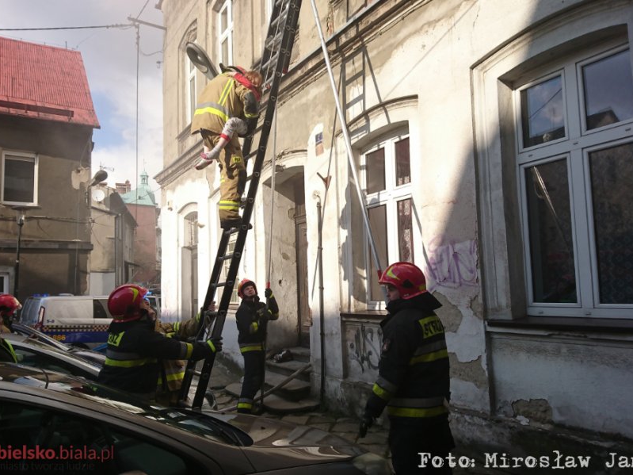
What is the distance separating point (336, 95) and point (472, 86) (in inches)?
59.6

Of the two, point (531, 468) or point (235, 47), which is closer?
point (531, 468)

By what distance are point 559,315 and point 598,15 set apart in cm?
245

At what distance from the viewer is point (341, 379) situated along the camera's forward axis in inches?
238

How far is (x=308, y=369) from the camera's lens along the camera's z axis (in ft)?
21.8

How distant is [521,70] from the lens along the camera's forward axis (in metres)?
4.36

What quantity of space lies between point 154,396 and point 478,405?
2.85 metres

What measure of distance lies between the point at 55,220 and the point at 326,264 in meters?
12.8

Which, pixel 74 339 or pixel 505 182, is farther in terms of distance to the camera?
pixel 74 339

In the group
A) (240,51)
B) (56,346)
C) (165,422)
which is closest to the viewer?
(165,422)

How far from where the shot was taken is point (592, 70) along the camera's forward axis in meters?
3.97

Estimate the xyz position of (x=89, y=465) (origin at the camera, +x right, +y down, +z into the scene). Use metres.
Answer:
(-0.87, 0.87, 1.84)

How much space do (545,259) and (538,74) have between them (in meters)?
1.70

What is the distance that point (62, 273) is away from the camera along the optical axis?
15700 mm

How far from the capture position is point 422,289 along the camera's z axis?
121 inches

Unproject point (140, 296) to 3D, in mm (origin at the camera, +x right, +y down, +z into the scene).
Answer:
(-1303, 435, 3552)

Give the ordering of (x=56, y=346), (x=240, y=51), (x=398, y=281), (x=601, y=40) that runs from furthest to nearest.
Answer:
(x=240, y=51) → (x=56, y=346) → (x=601, y=40) → (x=398, y=281)

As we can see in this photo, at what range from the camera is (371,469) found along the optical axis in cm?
238

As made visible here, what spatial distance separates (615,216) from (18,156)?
56.7 feet

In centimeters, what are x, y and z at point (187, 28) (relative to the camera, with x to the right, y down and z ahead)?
(-322, -522, 1194)

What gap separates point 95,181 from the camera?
17038mm

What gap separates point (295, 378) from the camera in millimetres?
6734

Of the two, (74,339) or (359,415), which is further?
(74,339)
